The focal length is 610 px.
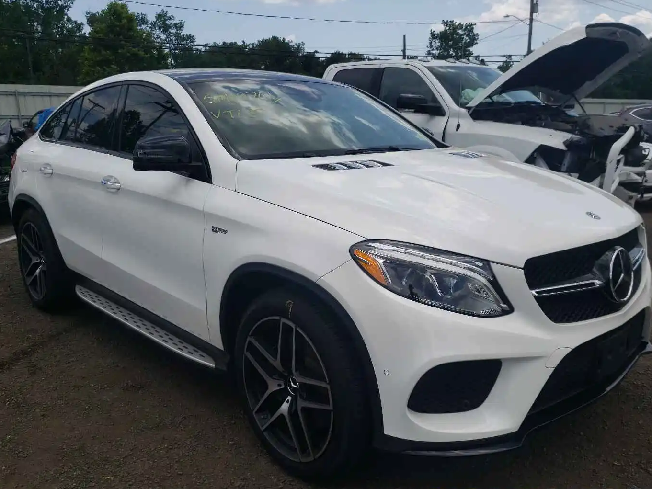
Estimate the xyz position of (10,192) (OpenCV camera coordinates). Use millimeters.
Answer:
(-2566, -421, 4977)

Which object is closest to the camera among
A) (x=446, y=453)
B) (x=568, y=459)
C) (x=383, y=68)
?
(x=446, y=453)

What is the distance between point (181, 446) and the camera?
2941mm

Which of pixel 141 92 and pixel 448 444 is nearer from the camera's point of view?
pixel 448 444

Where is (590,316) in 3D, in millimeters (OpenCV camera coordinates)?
(1022, 278, 2349)

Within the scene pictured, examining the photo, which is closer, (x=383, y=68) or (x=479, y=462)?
(x=479, y=462)

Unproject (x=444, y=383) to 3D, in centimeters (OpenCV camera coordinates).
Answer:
(42, 49, 215)

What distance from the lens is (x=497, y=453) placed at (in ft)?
7.20

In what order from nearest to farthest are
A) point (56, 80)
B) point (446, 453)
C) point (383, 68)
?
point (446, 453) → point (383, 68) → point (56, 80)

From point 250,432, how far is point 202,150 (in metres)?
1.42

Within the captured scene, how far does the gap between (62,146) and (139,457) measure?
98.2 inches

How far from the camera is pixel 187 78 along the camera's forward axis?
350cm

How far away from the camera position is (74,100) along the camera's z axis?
4.54 meters

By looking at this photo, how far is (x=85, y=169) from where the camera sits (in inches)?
155

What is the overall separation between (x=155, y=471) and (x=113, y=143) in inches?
81.8

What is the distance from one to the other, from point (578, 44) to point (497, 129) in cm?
113

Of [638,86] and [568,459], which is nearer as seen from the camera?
[568,459]

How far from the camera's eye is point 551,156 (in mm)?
6141

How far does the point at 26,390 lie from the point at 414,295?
2.57m

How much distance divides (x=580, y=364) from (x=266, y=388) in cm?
132

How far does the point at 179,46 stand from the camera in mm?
55855

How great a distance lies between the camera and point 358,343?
2.21 m

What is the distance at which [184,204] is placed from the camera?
3.03m
